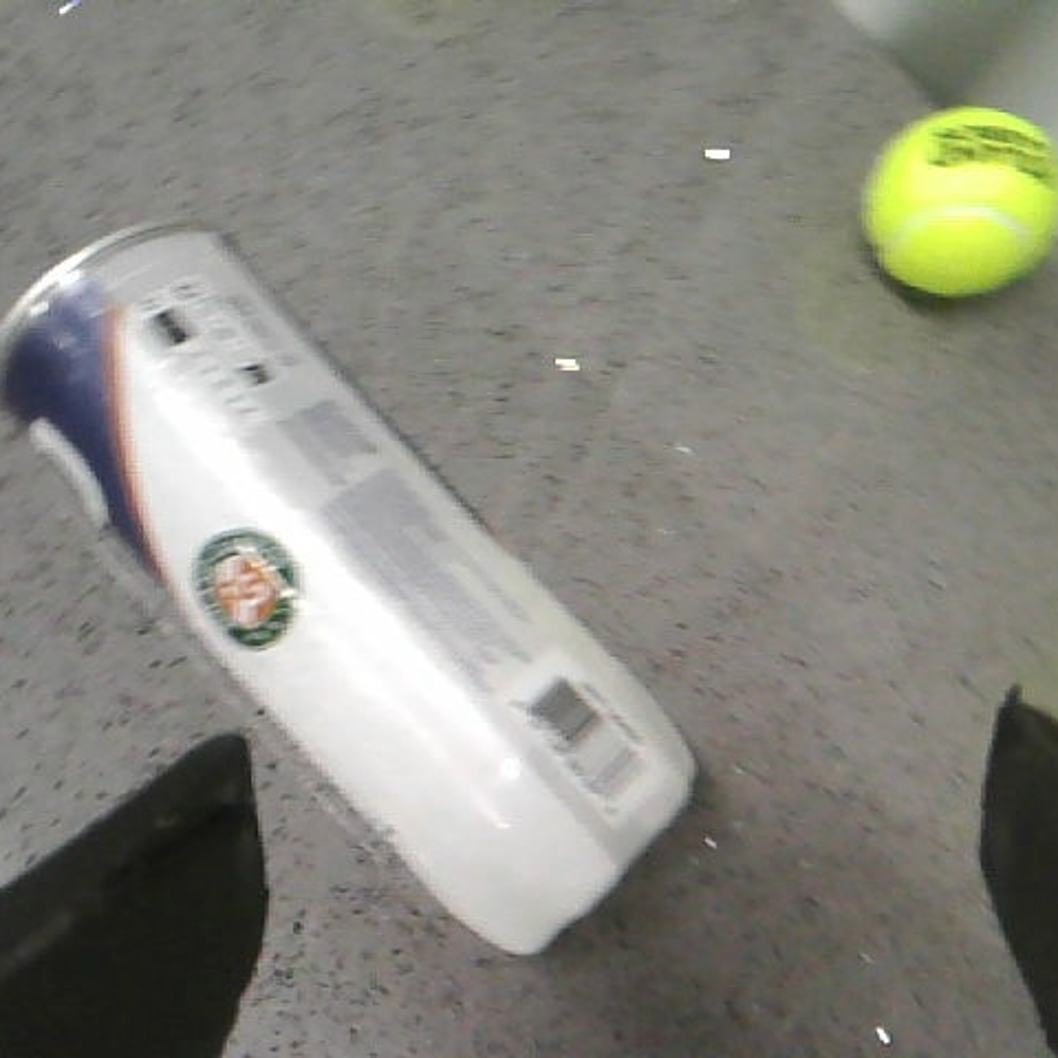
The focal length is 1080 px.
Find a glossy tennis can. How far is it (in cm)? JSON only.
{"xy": [446, 693], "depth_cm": 25.6}
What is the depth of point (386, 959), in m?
0.299
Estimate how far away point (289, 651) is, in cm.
25.7
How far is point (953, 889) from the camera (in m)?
0.344
